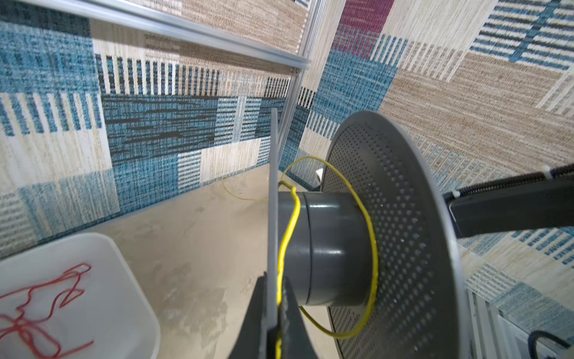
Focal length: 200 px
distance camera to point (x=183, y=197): 55.8cm
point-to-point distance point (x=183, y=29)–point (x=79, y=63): 16.9cm
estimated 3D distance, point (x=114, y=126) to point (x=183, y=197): 22.8cm
